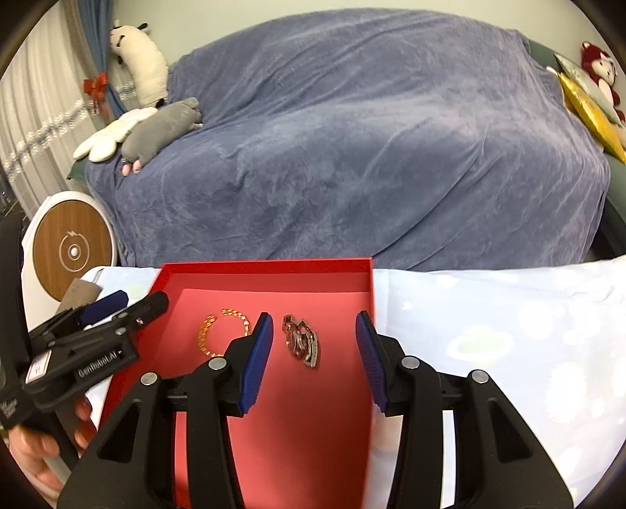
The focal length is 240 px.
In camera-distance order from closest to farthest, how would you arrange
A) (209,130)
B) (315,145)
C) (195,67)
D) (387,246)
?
(315,145) < (387,246) < (209,130) < (195,67)

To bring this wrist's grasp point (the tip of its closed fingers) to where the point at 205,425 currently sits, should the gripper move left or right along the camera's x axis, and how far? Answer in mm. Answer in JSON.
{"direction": "left", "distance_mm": 30}

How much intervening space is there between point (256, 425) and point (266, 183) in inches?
23.77

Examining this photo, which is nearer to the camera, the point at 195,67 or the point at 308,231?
the point at 308,231

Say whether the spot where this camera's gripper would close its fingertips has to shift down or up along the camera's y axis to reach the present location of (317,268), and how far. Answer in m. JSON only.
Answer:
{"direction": "up", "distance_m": 0.024}

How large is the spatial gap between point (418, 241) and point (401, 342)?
50.0 centimetres

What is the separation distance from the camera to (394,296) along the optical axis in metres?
0.224

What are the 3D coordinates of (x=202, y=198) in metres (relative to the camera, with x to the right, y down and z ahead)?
(-0.362, -0.182, 0.715)

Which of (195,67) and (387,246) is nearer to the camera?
(387,246)

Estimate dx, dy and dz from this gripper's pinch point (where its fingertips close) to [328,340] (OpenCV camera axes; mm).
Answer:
(13, 42, 80)

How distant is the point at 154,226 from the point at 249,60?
88.3 cm

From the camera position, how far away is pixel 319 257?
2.384 feet

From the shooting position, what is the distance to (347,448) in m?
0.139

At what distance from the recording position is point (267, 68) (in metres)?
0.800

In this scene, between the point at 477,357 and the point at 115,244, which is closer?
the point at 477,357

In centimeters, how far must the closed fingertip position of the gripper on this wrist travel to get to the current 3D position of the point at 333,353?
8.9

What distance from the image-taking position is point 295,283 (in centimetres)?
24.3

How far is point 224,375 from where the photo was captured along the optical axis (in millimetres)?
72

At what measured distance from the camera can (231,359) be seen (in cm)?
8.3

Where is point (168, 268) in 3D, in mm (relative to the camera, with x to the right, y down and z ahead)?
(-176, 16, 255)

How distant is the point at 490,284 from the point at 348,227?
0.475 m

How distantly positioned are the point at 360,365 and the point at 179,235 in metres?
0.855

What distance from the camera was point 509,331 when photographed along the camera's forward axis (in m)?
0.168

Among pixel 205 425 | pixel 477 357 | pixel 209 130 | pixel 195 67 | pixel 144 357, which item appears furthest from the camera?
pixel 195 67

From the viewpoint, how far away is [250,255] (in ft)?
2.667

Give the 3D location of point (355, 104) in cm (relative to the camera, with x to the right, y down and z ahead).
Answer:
(14.4, -50.6, 69.3)

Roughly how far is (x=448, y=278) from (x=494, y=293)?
0.058 meters
